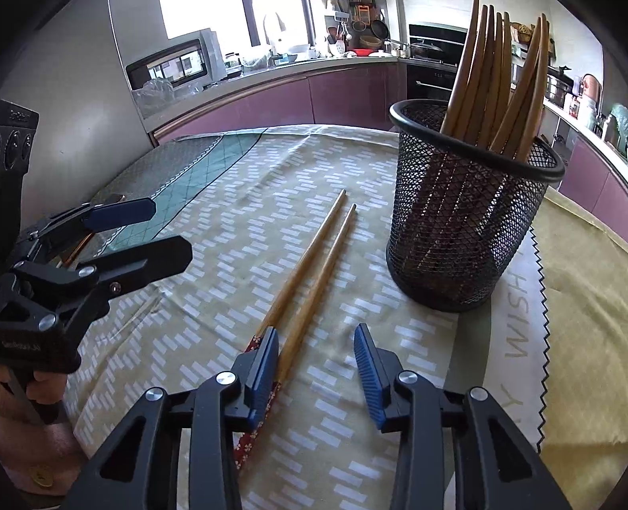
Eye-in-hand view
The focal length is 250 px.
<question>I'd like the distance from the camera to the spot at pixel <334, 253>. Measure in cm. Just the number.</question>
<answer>16.2</answer>
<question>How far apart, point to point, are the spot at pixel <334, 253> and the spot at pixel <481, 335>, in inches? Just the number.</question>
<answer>4.2</answer>
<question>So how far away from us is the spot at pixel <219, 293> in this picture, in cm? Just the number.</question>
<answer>15.6</answer>
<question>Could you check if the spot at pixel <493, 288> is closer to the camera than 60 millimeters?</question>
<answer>no</answer>
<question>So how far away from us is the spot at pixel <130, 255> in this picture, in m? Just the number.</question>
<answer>0.078</answer>
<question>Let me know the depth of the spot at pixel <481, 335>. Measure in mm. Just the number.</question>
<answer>110</answer>
